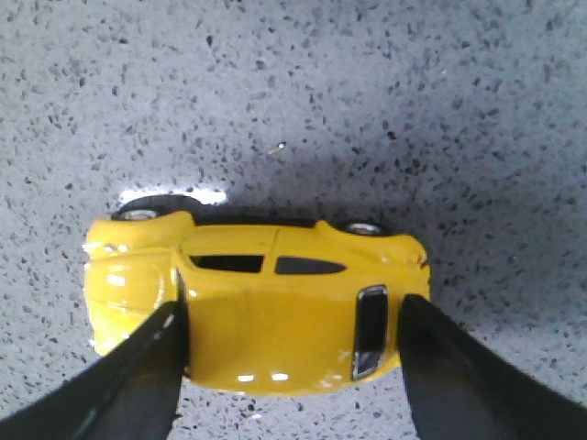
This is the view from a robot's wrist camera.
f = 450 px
Operator: I'd like the distance from the camera to the point at x=383, y=319.
Robot: 114 mm
Operator: Estimate the distance from the camera to the point at x=60, y=209.
Robot: 150 mm
Operator: distance camera the point at x=89, y=300
Robot: 123 mm
Operator: Estimate the distance from the camera to the point at x=295, y=328.
Robot: 109 mm
Operator: Tell me how far into the scene the point at x=512, y=323 sits, measured from the camera.
Robot: 149 mm
Operator: Who's farther from the camera here, the point at x=157, y=312 or the point at x=242, y=153?
Robot: the point at x=242, y=153
Operator: Estimate the true distance between the point at x=60, y=209 and the point at x=383, y=319.
Robot: 109 mm
